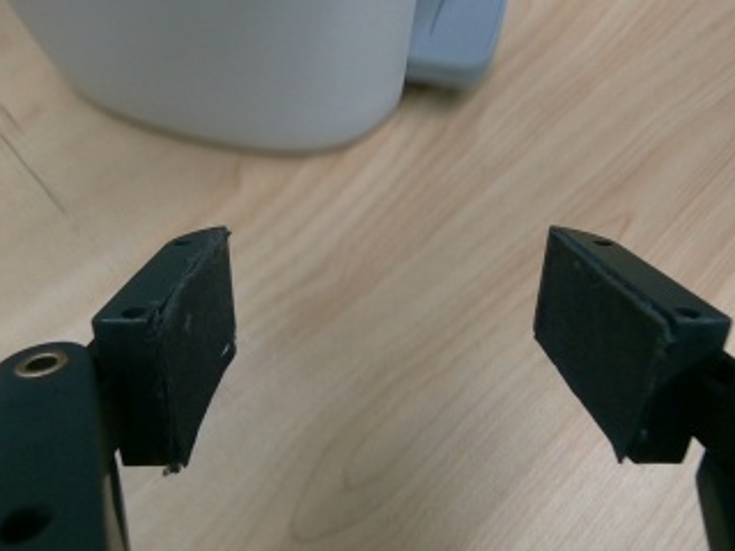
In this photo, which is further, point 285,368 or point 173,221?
point 173,221

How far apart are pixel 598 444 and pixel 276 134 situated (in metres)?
0.17

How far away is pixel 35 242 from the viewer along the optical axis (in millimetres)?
197

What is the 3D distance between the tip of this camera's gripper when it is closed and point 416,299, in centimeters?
7.7

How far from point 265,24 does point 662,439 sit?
0.517ft

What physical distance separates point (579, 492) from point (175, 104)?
20.6 cm

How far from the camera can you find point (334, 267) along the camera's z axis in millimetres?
193

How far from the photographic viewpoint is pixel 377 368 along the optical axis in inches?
6.90

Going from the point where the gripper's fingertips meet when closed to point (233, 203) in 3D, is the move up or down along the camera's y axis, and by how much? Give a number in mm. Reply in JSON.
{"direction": "up", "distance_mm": 32}

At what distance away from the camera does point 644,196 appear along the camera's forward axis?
0.21m

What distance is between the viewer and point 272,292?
188 mm

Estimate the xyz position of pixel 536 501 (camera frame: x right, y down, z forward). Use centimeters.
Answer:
(5.2, 7.0, 15.5)

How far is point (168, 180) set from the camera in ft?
0.69

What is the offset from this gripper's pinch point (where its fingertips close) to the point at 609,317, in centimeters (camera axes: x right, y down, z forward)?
(3.5, 0.5, -2.5)

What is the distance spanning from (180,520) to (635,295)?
14.4 cm

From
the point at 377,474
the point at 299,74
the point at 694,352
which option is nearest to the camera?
the point at 694,352

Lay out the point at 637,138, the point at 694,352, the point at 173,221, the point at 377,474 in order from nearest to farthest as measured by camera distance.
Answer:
the point at 694,352
the point at 377,474
the point at 173,221
the point at 637,138

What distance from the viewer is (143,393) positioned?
0.07 meters

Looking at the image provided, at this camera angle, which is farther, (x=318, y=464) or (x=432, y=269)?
(x=432, y=269)

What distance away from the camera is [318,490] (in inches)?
6.18

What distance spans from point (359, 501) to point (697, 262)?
6.12 inches

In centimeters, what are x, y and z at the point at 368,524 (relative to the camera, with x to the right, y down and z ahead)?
(0.0, 7.7, 15.3)

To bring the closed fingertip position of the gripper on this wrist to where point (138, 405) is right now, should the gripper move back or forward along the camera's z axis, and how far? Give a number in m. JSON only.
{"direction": "back", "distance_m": 0.037}

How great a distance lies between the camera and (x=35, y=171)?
21.4cm

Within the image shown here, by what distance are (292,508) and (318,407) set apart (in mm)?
32

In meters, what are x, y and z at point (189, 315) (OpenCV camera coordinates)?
(-0.030, 0.007, 0.083)

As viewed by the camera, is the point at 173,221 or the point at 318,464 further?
the point at 173,221
